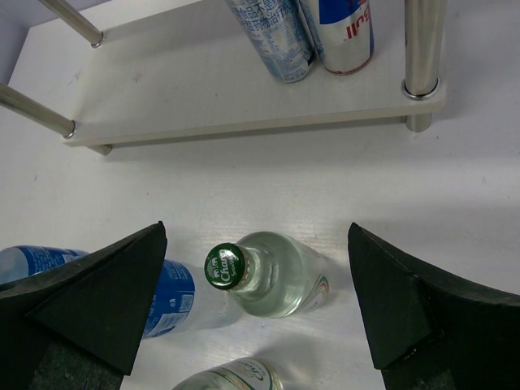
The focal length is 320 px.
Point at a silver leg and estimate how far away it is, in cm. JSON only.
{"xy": [425, 15], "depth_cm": 19.6}
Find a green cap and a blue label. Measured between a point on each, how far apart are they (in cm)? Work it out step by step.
Green cap: pixel (224, 267), depth ≈ 18.4 cm
Blue label: pixel (172, 302), depth ≈ 24.4 cm
Offset across the image ≈ 6.3 cm
Depth offset = 24.4 − 18.4 = 6.0 cm
Distance = √(offset across the image² + depth offset²) = √(6.3² + 6.0²) = 8.7 cm
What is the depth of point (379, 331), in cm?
10.6
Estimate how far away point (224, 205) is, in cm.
39.7
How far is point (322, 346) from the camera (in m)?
0.306
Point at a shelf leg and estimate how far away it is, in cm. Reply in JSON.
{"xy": [13, 101], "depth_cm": 38.6}
